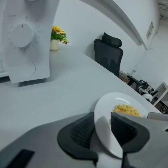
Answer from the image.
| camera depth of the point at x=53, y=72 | 8 inches |
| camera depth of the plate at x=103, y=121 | 4 inches |
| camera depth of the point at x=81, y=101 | 6 inches |
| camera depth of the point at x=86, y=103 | 5 inches |
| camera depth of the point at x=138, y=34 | 32 inches |
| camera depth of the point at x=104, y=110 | 4 inches |
